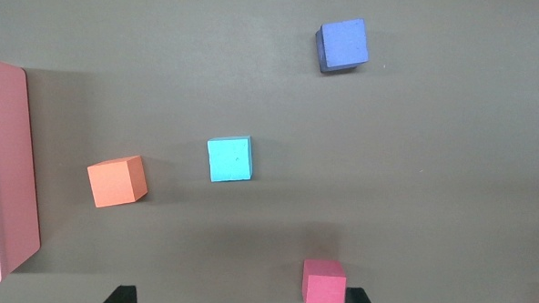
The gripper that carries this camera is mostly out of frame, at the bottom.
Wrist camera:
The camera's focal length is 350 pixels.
For alignment with the orange cube, how should the TCP move across and up or down in its own frame? Tell me briefly. Shift it 20.5 centimetres left and 0.5 centimetres up.
Quick sanity check: is the blue block near (341,40) closer than 74 centimetres to the end effector tips? yep
What's the distance from my viewpoint to the orange cube? Tell me briefly. About 51.3 centimetres from the camera.
